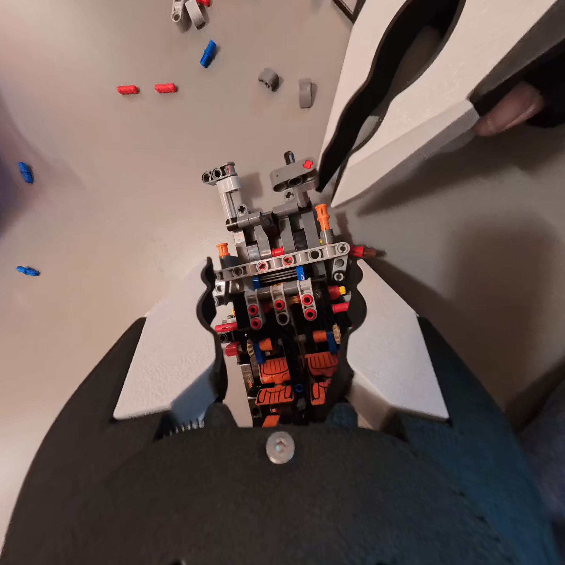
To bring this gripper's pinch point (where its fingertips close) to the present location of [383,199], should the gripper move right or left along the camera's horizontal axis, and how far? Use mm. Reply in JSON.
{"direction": "right", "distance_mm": 66}

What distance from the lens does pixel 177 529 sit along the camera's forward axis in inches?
1.54

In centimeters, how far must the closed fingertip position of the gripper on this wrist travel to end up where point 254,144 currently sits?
8.6

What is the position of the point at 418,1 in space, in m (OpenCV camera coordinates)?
(0.048, -0.098, 0.083)

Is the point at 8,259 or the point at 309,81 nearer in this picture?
the point at 309,81

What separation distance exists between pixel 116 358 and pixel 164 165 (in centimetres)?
16.0

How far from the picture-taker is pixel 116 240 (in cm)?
19.1

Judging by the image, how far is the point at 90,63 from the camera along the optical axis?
18.7 cm

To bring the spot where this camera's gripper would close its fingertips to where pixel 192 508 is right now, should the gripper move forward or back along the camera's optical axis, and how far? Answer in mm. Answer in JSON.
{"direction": "back", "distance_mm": 110}

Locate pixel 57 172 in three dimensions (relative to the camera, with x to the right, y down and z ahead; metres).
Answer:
(-0.188, -0.092, 0.198)

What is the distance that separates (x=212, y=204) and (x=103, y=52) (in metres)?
0.150

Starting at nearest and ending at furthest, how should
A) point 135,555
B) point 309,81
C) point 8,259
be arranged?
point 135,555 < point 309,81 < point 8,259

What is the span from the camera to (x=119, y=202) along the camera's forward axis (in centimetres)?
18.9

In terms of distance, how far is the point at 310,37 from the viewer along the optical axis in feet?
0.515

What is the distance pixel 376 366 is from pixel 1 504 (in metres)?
0.387

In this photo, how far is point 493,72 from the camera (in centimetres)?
6.9

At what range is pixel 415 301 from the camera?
0.153 metres

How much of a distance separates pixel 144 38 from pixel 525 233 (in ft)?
0.967

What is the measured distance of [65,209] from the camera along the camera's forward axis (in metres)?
0.198

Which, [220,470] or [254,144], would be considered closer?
[220,470]

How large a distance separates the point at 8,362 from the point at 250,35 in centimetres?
34.0

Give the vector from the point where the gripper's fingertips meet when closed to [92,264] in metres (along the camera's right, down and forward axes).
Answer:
(-0.157, 0.001, 0.045)

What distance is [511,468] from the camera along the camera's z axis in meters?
0.049

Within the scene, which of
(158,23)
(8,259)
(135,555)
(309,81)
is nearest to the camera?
(135,555)

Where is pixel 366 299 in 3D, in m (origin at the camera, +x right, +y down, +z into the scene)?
(0.034, 0.007, 0.097)

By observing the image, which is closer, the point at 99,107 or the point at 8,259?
the point at 99,107

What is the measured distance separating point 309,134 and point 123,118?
0.482 ft
